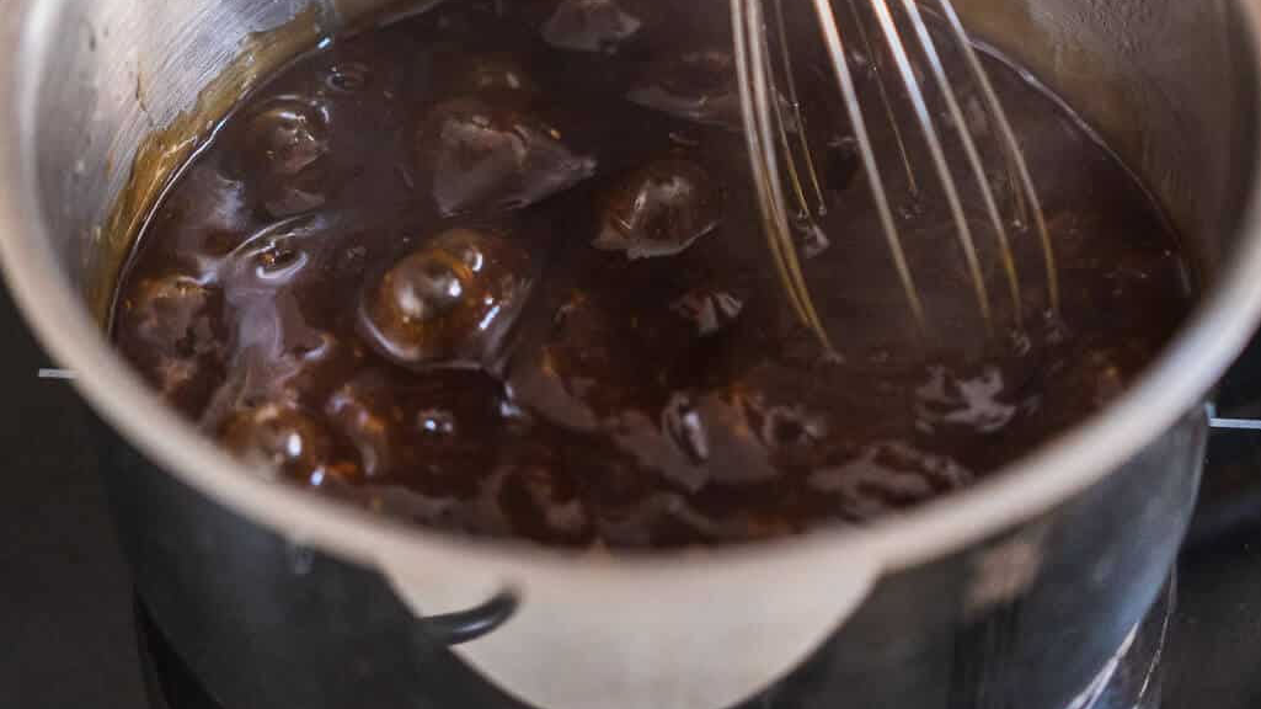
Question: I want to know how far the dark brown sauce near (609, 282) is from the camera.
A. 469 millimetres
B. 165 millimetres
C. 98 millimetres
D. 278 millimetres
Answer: A

